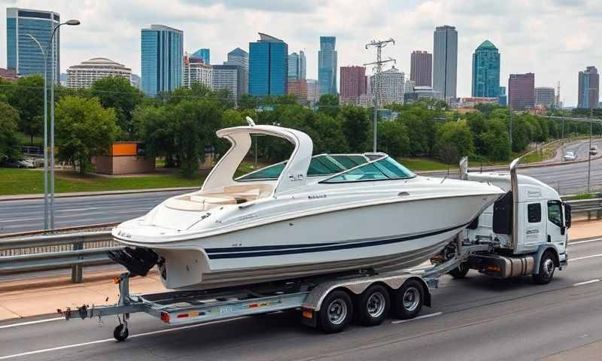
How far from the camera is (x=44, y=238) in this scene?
50.9 ft

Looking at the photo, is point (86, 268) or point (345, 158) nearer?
point (345, 158)

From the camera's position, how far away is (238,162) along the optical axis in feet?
48.1

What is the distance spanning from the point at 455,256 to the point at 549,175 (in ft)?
189

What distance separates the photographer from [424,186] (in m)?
14.4

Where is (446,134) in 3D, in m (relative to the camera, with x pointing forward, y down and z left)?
(70.50, -4.22, -13.49)

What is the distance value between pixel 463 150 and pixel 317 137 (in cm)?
1598

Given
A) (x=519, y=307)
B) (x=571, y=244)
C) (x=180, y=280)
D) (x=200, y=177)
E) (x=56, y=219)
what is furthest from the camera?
(x=200, y=177)

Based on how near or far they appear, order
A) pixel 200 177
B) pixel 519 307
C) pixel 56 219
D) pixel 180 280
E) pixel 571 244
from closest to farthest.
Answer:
pixel 180 280
pixel 519 307
pixel 571 244
pixel 56 219
pixel 200 177

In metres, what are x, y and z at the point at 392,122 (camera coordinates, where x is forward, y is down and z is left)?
(72.62, -5.49, -8.72)

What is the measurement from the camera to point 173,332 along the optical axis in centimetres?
1287

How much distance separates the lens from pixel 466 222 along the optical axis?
603 inches

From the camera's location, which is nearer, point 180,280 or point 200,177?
point 180,280

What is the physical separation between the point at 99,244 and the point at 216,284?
6.48 m

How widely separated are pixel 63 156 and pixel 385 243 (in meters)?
51.1

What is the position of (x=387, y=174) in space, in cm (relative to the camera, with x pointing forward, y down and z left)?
(1421, -12, -162)

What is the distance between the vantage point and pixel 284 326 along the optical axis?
13523 mm

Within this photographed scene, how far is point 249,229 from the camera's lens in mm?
11992

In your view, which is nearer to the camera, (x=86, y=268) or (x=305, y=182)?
(x=305, y=182)

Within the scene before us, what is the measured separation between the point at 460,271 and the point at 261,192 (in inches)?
246

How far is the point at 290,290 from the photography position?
13234 millimetres

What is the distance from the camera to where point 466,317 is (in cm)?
1438

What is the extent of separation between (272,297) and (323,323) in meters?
0.97
